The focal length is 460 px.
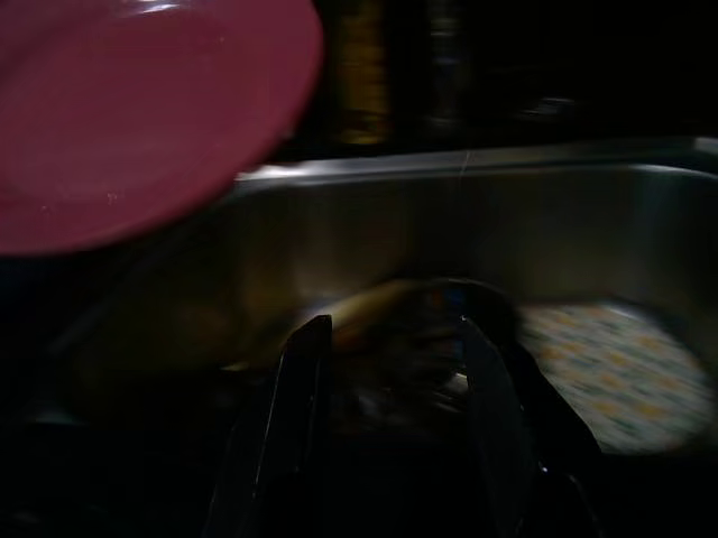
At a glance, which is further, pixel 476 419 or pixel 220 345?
pixel 220 345

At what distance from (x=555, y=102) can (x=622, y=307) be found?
229mm

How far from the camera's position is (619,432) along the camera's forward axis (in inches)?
15.02

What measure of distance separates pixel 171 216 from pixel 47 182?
86mm

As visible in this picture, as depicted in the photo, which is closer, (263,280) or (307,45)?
(307,45)

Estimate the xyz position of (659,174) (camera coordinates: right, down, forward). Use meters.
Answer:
(0.278, -0.083, 0.422)

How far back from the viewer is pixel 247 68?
23.2cm

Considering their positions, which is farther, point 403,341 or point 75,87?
point 403,341

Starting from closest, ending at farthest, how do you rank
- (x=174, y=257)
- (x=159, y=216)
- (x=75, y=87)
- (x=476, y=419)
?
(x=476, y=419) < (x=159, y=216) < (x=75, y=87) < (x=174, y=257)

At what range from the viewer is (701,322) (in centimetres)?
42.3

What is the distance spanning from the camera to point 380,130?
1.593 ft

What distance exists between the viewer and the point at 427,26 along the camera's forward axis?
44.8cm

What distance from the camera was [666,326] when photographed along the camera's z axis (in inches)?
17.90

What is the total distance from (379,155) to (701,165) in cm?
29.7

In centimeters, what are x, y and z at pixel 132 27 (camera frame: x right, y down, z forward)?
(-13.1, -13.7, 26.3)

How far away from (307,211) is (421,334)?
17.6 cm

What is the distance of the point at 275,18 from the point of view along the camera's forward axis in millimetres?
239

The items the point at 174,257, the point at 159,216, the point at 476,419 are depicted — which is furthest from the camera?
the point at 174,257

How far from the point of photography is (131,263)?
344 mm

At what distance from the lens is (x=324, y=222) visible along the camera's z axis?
0.490 metres

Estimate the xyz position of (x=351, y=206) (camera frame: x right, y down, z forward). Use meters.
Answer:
(-0.008, -0.060, 0.480)

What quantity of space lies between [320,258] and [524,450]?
0.441 meters

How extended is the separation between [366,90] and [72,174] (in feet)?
1.054
